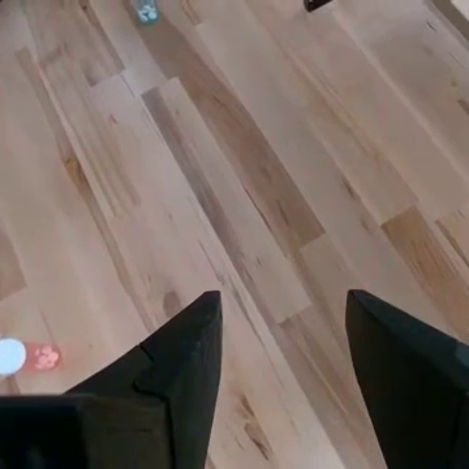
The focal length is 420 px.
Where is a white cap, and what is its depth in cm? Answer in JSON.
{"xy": [5, 358], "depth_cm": 31.4}
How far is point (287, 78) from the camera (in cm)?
42.9
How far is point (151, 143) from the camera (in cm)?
42.4
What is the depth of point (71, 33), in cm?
47.6
